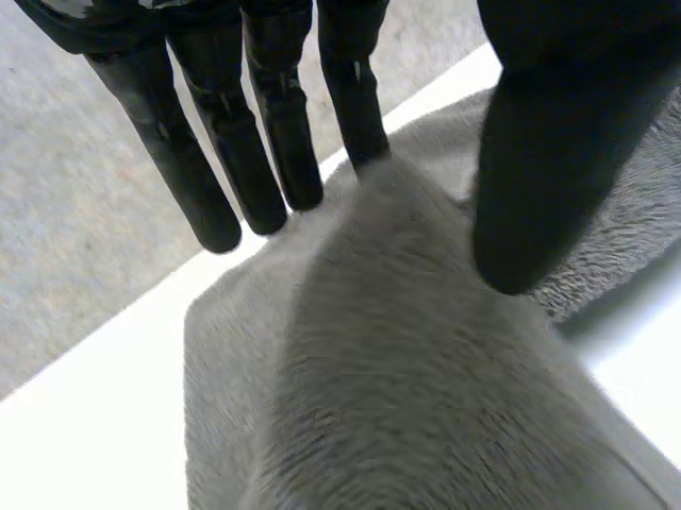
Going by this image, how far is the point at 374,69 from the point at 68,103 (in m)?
0.477

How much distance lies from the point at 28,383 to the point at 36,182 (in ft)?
0.865

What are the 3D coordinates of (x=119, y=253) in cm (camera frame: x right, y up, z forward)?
(-31.5, 0.7, 59.0)

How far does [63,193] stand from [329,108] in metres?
0.418

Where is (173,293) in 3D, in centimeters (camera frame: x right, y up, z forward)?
(-20.9, -4.4, 51.9)

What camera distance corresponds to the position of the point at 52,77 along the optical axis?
20.65 inches

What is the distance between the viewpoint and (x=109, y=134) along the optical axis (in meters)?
0.563

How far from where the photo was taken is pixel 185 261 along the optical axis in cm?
63.6

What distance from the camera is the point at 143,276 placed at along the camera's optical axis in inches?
23.95

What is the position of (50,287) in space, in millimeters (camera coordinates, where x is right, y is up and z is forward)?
(-391, -39, 556)

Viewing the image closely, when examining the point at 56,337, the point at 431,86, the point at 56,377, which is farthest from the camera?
the point at 431,86

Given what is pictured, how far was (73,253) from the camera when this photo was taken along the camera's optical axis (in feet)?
1.848

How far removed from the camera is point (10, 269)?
1.747 ft

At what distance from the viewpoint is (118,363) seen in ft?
1.335

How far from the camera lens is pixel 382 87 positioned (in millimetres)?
751

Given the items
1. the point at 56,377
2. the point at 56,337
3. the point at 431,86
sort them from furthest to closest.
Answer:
the point at 431,86 > the point at 56,337 > the point at 56,377

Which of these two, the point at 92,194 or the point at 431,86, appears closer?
the point at 92,194

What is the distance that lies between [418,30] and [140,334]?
27.53 inches

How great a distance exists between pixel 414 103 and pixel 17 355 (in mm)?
700

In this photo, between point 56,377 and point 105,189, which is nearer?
point 56,377

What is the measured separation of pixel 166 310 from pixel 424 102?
50.0 centimetres

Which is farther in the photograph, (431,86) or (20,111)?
(431,86)

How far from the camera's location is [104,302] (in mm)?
590
